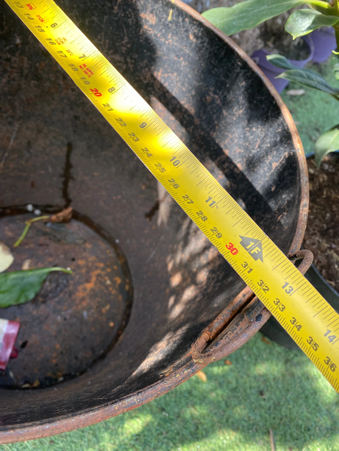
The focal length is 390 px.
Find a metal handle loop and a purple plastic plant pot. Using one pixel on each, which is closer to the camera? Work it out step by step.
Metal handle loop: at (238, 321), depth ~ 16.8 cm
Purple plastic plant pot: at (277, 70), depth ~ 36.6 cm
Depths: 16.8 < 36.6
Closer: metal handle loop
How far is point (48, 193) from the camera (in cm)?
32.4
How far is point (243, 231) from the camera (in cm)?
18.4
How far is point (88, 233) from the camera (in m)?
0.33
